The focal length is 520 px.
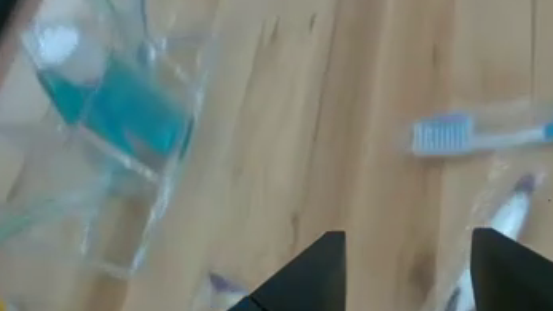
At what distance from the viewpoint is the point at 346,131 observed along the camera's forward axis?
292 millimetres

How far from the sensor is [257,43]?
0.355 meters

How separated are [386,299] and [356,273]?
2.0cm

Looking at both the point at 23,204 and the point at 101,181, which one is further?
the point at 23,204

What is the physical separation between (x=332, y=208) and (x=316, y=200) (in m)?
0.011

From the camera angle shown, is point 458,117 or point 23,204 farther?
point 23,204

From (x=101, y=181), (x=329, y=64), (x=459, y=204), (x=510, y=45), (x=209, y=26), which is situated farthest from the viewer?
(x=209, y=26)

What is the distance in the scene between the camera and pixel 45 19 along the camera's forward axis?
0.481 m

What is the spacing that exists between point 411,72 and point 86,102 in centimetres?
17.6

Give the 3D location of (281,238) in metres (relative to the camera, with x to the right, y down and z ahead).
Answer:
(0.004, 0.044, 0.281)

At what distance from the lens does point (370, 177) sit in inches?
10.71

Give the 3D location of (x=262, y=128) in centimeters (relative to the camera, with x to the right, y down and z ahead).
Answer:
(-0.7, -1.7, 32.1)

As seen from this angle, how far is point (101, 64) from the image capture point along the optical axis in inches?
11.31

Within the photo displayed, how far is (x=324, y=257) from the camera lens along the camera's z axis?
8.9 centimetres

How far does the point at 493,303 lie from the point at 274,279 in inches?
1.55

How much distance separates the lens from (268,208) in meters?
0.293

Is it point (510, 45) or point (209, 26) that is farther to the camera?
point (209, 26)

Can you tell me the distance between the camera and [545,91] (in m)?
0.247

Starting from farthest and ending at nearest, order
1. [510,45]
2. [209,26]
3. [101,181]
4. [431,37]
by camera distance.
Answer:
[209,26], [101,181], [431,37], [510,45]

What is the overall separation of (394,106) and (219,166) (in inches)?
4.41

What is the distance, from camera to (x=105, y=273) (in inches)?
12.76

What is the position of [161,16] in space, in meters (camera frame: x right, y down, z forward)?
(-0.085, -0.106, 0.413)

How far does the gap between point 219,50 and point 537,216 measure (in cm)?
23.8
